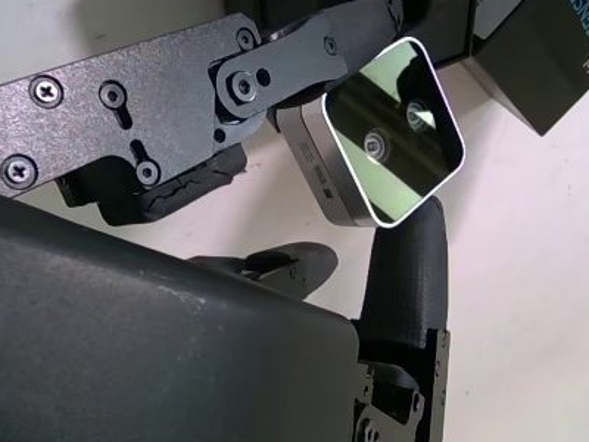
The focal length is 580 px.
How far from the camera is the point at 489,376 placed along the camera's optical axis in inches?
25.16

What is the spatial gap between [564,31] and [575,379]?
57.3 cm

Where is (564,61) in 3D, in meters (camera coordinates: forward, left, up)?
(0.265, -0.129, 0.076)

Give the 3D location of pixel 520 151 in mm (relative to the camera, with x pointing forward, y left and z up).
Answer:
(372, -148, 46)

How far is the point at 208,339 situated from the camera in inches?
2.77

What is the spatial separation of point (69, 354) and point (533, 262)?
0.499m

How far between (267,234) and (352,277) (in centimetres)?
9.1

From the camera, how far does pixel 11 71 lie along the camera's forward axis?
7.45 inches

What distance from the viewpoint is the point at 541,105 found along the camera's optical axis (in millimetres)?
281

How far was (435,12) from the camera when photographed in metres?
0.207

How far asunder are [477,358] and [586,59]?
0.386 metres

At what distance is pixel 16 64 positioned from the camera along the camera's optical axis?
0.619 ft

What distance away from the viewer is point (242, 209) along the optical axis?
0.939 feet

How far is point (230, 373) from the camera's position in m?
0.073

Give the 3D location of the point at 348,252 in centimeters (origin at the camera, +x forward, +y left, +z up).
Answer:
(35.6, -3.3, -1.9)

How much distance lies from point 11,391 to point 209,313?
23mm

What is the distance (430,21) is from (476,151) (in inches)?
6.15

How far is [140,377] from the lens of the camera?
6.4 centimetres
